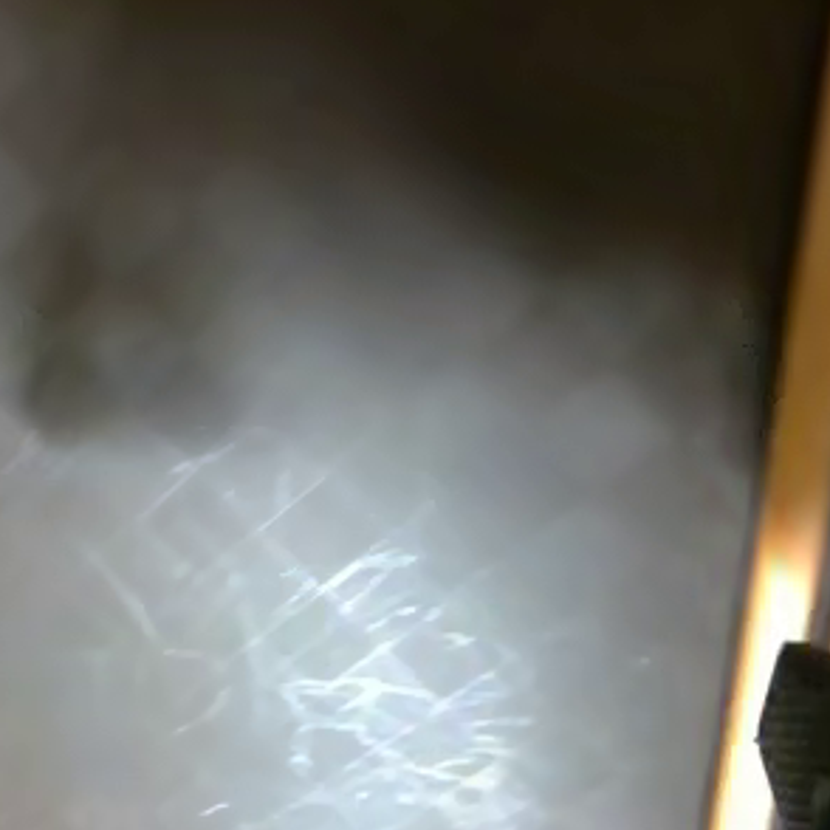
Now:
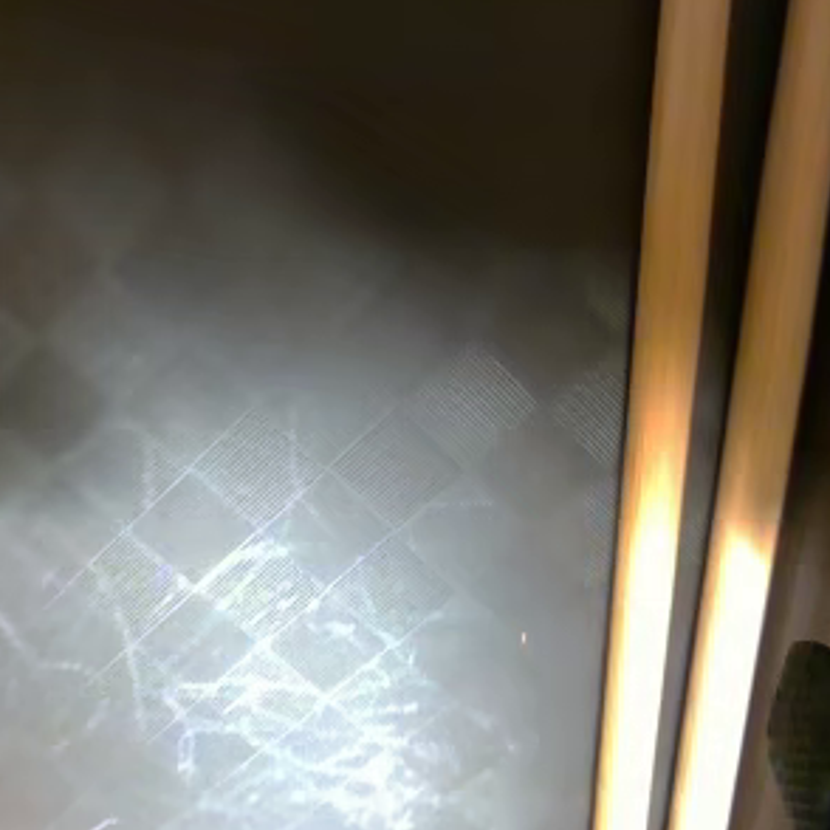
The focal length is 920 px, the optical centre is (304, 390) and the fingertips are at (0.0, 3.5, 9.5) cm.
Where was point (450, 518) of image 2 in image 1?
[578, 539]
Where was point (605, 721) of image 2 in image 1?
[723, 751]
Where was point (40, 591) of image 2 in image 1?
[174, 582]
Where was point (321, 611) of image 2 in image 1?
[442, 620]
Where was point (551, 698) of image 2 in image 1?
[669, 724]
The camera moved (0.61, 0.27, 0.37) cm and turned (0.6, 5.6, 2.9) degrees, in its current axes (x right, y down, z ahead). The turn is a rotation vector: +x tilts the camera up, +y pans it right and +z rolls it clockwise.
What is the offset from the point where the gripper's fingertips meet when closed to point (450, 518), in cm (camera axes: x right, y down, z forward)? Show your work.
Match in image 1: (578, 539)
Lens distortion: small
Corrected for the turn = (578, 539) rotated by (-0.6, -5.6, -2.9) degrees = (490, 534)
Shift in x = 490 - 450 = 40 px
Pixels from centre = 490 - 304 = 186 px
Depth = (focal length · move right - pixels from centre · move ahead) / shift = (920 · 0.61 - 186 · 0.37) / 40 = (561.2 - 68.82) / 40 = 492.38 / 40 = 12.3 cm
Right of the camera = (x - centre x) · depth / focal length = (450 - 304) · 12.3 / 920 = 2.0 cm
Down from the camera = (y - centre y) · depth / focal length = (518 - 390) · 12.3 / 920 = 1.7 cm
From the fingertips = (right, down, depth) - fingertips = (2.0, 1.7, 12.3) - (0.0, 3.5, 9.5) = (2.0, -1.8, 2.8) cm
If I closed now, would that point be between the fingertips? no
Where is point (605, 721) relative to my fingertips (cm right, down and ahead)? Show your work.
Match in image 1: (723, 751)
Lens distortion: small, but the parallax is too slight for a reliable depth
Estimated depth ≈ 12.7 cm
Right of the camera = (x - centre x) · depth / focal length = (605 - 304) · 12.7 / 920 = 4.2 cm
Down from the camera = (y - centre y) · depth / focal length = (721 - 390) · 12.7 / 920 = 4.6 cm
From the fingertips = (right, down, depth) - fingertips = (4.2, 4.6, 12.7) - (0.0, 3.5, 9.5) = (4.2, 1.1, 3.2) cm
If I closed now, would that point be between the fingertips? no
